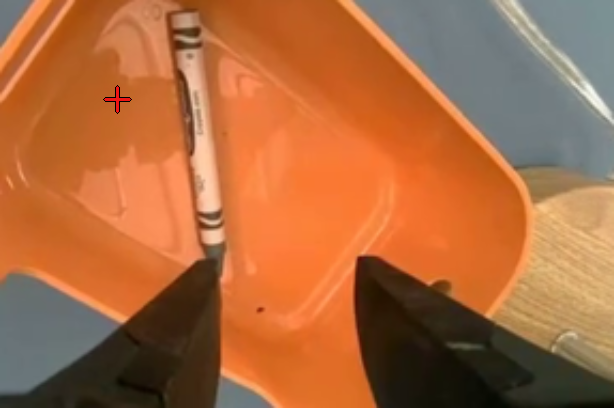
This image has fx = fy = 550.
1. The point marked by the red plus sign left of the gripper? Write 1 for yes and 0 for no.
1
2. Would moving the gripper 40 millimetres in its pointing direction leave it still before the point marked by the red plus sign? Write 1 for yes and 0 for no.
1
